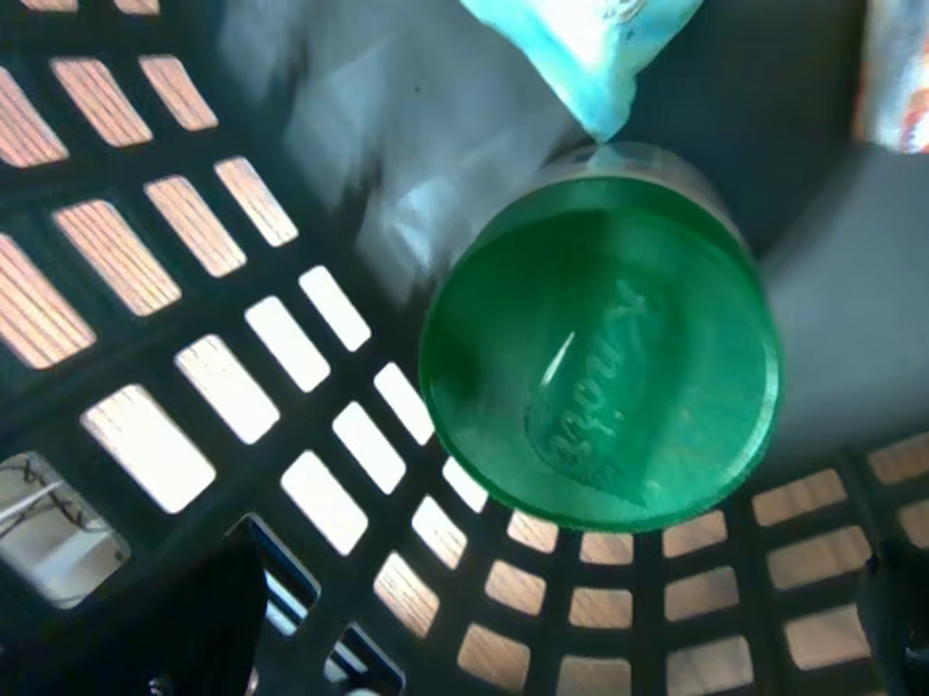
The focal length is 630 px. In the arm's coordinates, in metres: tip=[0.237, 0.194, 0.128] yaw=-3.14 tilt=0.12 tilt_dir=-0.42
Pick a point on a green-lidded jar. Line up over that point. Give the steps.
Green-lidded jar: pixel (602, 350)
Going straight down, the gripper lands at: (569, 469)
Gap right in the picture ≈ 0.006 m
Gap up in the picture ≈ 0.025 m
Picture right, in the arm's axes = (cos(yaw), sin(yaw)) = (cos(-3.14), sin(-3.14)) = (-1.000, -0.002)
Picture up, in the arm's axes = (-sin(yaw), cos(yaw)) = (0.002, -1.000)
Move = gap right × picture right + gap up × picture up = 0.006 × (-1.000, -0.002) + 0.025 × (0.002, -1.000) = (-0.006, -0.025) m
New position = tip + move = (0.237, 0.194) + (-0.006, -0.025) = (0.231, 0.169) m
Length of the move = √((-0.006)² + (-0.025)²) = 0.026 m
Already lined up (within 0.02 m)? 0.026 ≥ 0.02, so no
